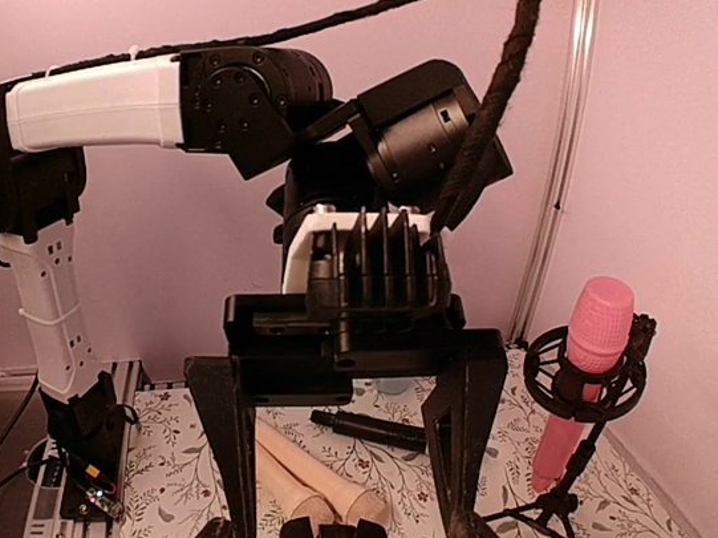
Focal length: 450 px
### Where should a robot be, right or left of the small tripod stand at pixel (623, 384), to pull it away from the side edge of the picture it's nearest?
left

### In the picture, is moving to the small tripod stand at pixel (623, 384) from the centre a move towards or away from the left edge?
away from

